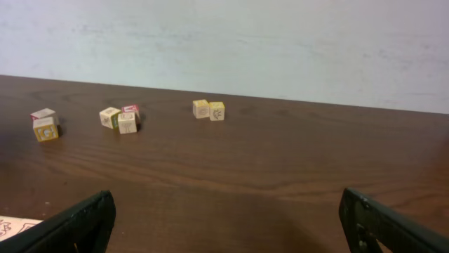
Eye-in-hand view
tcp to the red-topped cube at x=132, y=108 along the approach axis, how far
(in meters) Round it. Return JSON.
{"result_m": 0.35}
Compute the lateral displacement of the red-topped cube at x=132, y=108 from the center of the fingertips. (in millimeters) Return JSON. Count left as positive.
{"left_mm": 181}
